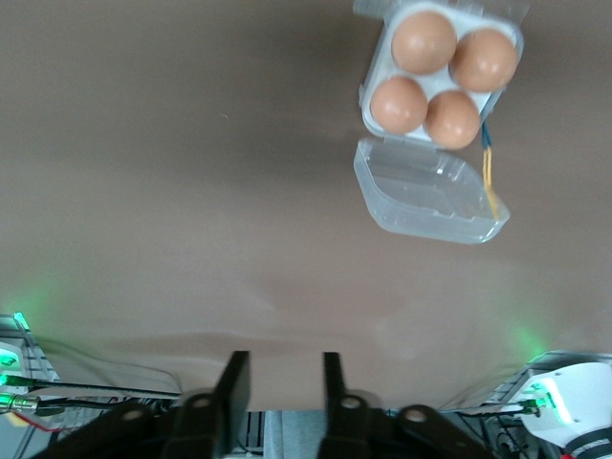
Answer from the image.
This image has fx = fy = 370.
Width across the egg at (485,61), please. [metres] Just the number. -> 0.043
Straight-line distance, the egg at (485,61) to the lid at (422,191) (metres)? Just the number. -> 0.098
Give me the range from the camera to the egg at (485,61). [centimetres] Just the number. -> 25.4
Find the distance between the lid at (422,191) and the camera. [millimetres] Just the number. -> 284
